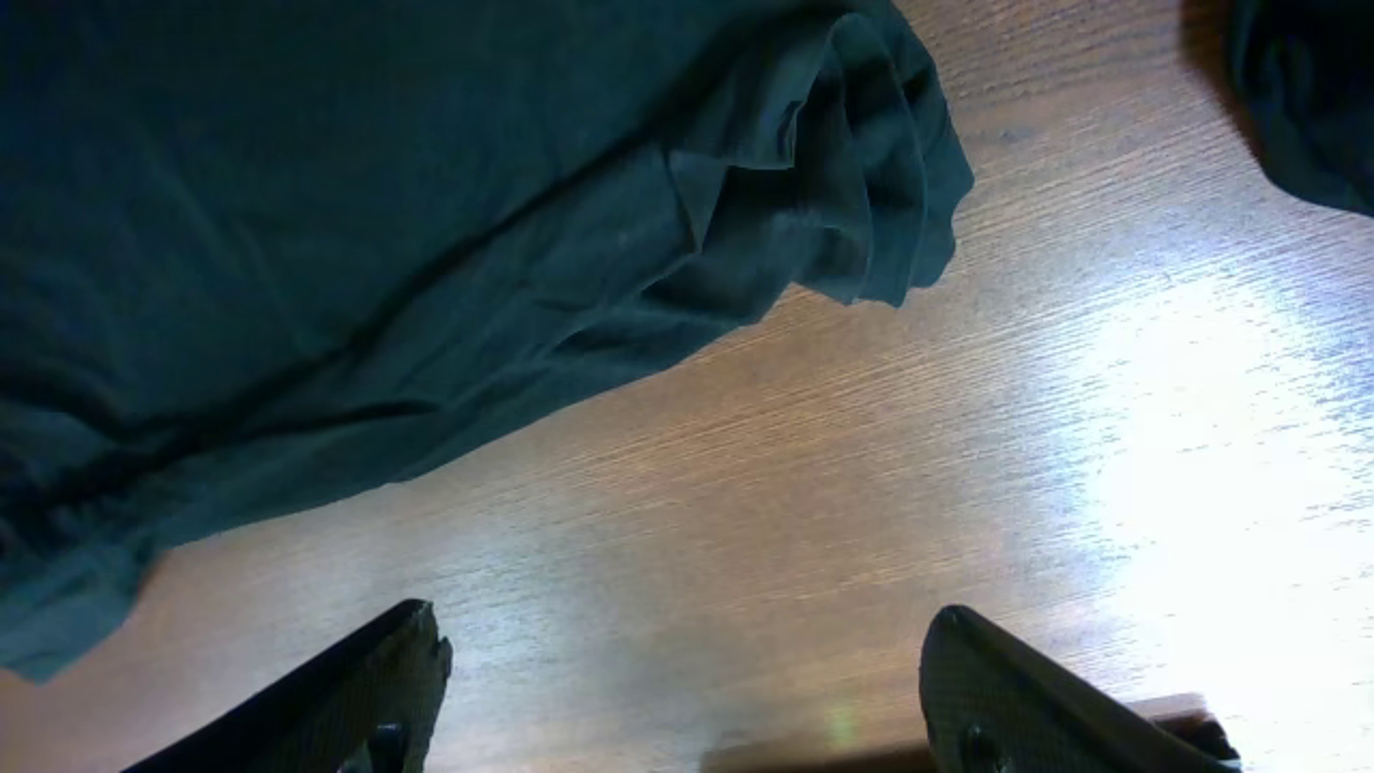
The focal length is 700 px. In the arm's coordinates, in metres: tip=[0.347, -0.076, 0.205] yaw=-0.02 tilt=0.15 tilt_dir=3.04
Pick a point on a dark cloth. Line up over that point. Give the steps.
Dark cloth: pixel (393, 217)
Spot straight below the gripper: (755, 279)
Gap right in the image ≈ -0.158 m
Gap up in the image ≈ 0.014 m
Image right, in the arm's axes = (cos(yaw), sin(yaw)) = (cos(-0.02), sin(-0.02)) = (1.000, -0.020)
Image up, in the arm's axes = (-sin(yaw), cos(yaw)) = (0.020, 1.000)
Move = gap right × image right + gap up × image up = -0.158 × (1.000, -0.020) + 0.014 × (0.020, 1.000) = (-0.158, 0.017) m
New position = tip + move = (0.347, -0.076) + (-0.158, 0.017) = (0.189, -0.059) m
Distance to move = √((-0.158)² + 0.017²) = 0.159 m
Lined up to begin with (within 0.02 m)? 0.159 ≥ 0.02, so no
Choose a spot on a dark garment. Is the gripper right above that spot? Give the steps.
Dark garment: pixel (1299, 52)
Spot straight below the gripper: (755, 279)
Gap right in the image ≈ 0.162 m
Gap up in the image ≈ 0.077 m
Image right, in the arm's axes = (cos(yaw), sin(yaw)) = (cos(-0.02), sin(-0.02)) = (1.000, -0.020)
Image up, in the arm's axes = (-sin(yaw), cos(yaw)) = (0.020, 1.000)
Move = gap right × image right + gap up × image up = 0.162 × (1.000, -0.020) + 0.077 × (0.020, 1.000) = (0.164, 0.074) m
New position = tip + move = (0.347, -0.076) + (0.164, 0.074) = (0.511, -0.002) m
Distance to move = √(0.164² + 0.074²) = 0.180 m
Lined up (within 0.02 m)? 0.180 ≥ 0.02, so no
